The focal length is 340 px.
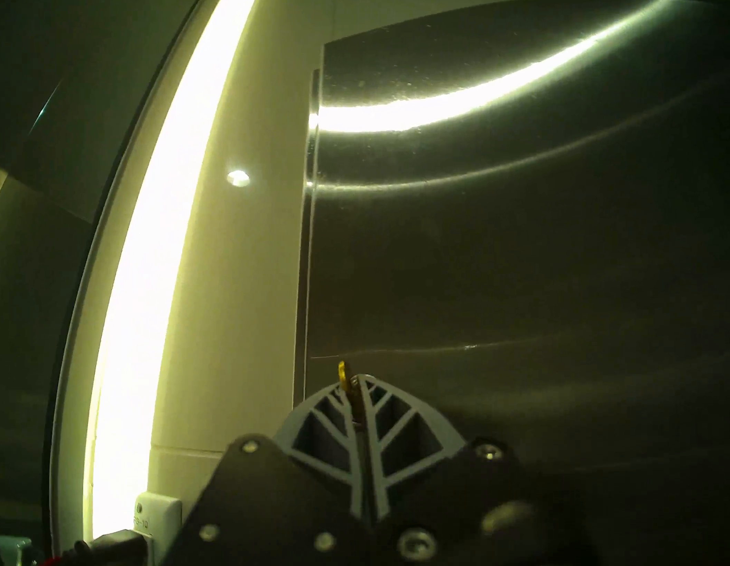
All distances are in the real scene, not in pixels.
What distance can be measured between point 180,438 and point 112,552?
85 mm

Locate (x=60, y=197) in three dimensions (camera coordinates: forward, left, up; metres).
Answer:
(0.419, 0.439, 0.124)

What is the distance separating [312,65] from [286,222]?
0.575 ft

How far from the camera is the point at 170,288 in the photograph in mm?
265

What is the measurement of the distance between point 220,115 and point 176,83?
6.8 centimetres

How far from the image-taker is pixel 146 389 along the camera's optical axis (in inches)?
9.27

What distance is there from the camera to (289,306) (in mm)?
211

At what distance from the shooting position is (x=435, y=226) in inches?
7.03

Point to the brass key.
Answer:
(342, 373)

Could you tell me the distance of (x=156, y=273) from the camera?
0.888ft

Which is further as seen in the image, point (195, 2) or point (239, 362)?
point (195, 2)

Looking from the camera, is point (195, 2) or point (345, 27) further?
point (195, 2)

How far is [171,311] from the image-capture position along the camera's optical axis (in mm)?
254

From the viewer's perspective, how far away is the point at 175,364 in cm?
23.3

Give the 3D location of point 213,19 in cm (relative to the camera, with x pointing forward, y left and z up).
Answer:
(39.6, 20.2, 35.2)

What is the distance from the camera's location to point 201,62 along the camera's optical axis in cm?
36.5

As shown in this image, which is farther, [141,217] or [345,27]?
[345,27]

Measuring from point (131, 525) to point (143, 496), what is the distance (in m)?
0.027
